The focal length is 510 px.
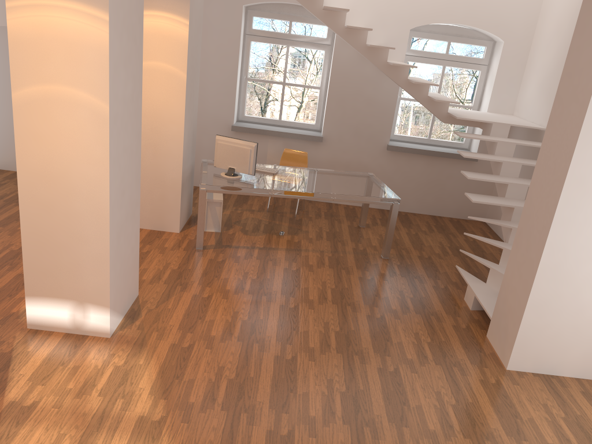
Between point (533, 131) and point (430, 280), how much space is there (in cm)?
264

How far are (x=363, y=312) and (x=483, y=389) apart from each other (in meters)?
1.26

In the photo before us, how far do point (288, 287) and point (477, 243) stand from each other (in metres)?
3.17

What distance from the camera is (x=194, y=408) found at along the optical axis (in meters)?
3.31

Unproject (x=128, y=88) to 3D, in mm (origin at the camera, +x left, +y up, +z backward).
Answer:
(1192, 949, -3652)

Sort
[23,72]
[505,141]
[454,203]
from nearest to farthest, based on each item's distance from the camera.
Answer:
[23,72]
[505,141]
[454,203]

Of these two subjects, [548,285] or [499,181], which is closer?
[548,285]

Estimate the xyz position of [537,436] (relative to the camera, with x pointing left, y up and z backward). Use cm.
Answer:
(-163, -145, -345)

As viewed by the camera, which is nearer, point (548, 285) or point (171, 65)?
point (548, 285)

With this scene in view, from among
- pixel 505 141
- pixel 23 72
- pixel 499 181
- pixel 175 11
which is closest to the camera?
pixel 23 72

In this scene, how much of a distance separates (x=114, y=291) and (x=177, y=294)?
83cm

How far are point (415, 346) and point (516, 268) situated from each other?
105 centimetres

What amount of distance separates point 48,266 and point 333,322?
2.35 meters

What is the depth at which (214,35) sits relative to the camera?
707cm

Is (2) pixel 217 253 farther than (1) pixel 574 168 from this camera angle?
Yes

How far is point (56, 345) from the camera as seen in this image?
3.75m

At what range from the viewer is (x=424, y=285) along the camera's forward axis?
5.48 meters

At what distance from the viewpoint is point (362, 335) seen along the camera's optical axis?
14.4 ft

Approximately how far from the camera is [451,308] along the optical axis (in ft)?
16.6

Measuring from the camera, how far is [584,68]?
3555 millimetres

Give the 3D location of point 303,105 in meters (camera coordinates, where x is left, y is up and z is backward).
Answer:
(-0.14, 2.14, -9.43)

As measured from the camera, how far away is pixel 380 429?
3.34 m

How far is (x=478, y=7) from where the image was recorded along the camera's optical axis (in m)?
6.88
